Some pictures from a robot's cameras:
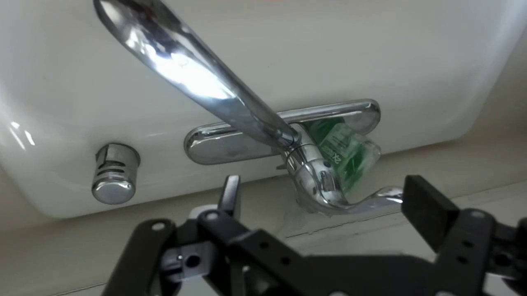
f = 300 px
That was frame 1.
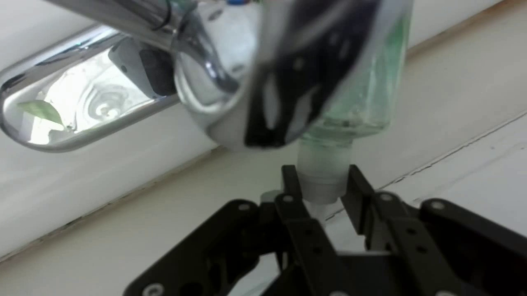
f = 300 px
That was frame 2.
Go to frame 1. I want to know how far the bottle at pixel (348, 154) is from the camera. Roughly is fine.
about 33 centimeters
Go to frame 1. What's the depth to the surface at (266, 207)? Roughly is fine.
about 41 centimeters
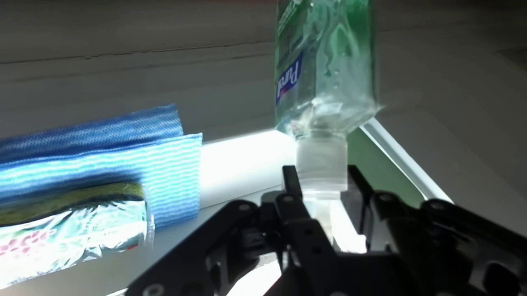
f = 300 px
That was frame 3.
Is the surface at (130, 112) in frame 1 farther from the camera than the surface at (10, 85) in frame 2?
yep
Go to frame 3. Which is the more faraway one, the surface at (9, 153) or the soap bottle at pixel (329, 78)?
the surface at (9, 153)
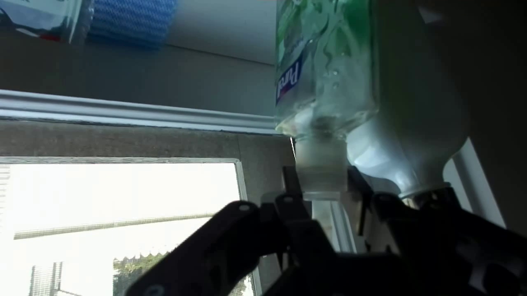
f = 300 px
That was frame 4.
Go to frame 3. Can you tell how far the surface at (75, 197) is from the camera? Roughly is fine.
about 23 centimeters
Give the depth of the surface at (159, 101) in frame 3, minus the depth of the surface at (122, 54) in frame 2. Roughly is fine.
15 centimeters
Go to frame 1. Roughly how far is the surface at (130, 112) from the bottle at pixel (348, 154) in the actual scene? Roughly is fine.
about 24 centimeters
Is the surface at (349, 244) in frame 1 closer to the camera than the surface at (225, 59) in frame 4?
nope
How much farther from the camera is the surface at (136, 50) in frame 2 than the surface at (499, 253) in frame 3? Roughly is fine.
7 centimeters
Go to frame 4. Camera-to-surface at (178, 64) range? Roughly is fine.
about 25 centimeters
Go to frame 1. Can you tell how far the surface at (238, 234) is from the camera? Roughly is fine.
about 10 centimeters
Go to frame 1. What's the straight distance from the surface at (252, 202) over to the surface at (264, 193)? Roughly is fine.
about 2 centimeters
